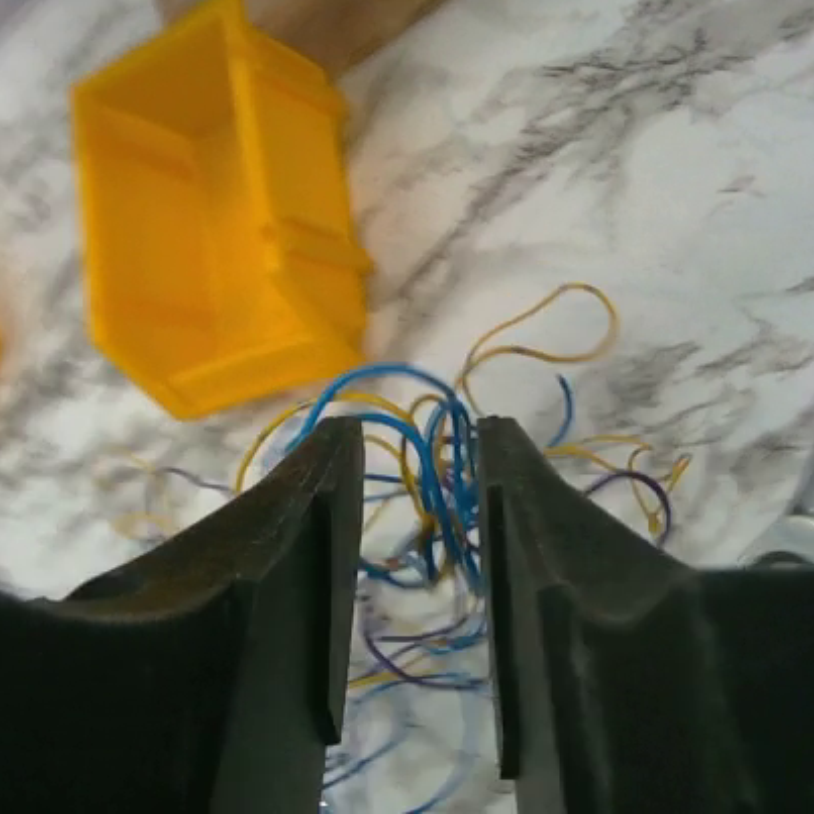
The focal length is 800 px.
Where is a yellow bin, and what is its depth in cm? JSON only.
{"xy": [225, 259], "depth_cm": 44.8}
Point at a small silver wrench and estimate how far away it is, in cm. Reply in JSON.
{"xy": [806, 536], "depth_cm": 27.4}
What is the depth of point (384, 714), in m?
0.352
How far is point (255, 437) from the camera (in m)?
0.421
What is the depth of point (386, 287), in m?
0.398
